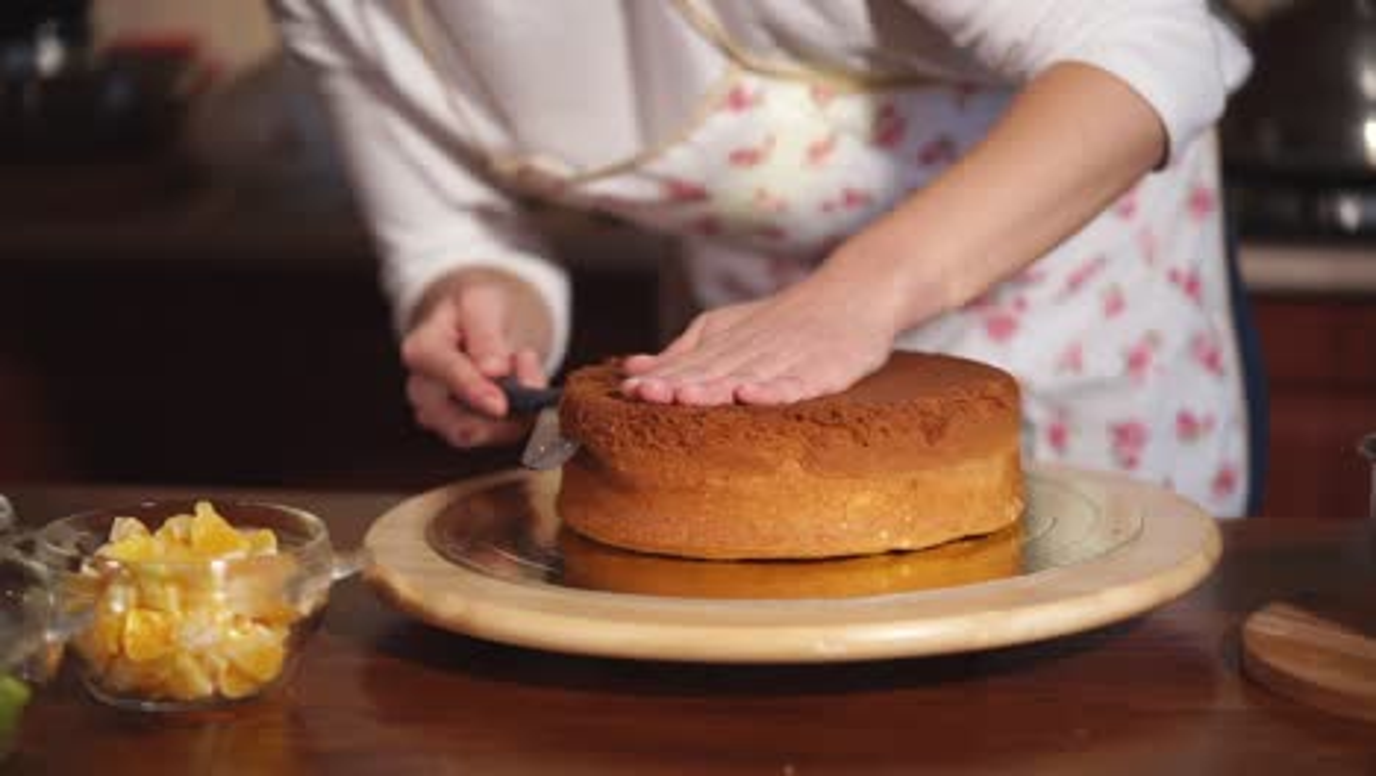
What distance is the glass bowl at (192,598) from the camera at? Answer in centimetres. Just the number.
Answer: 158.0
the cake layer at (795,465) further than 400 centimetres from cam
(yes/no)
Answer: No.
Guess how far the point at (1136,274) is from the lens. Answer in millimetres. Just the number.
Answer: 2280
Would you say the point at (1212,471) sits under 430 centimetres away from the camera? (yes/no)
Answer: Yes.
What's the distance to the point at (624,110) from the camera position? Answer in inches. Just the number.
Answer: 85.9
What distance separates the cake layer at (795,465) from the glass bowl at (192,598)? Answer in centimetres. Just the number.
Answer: 31.9
